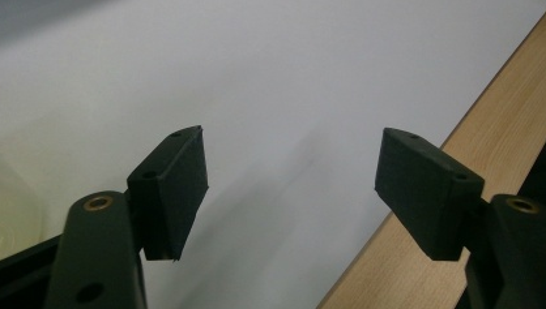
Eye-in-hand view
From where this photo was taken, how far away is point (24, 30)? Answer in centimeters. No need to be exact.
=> 16
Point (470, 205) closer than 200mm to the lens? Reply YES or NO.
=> YES
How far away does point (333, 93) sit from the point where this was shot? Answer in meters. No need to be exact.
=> 0.17
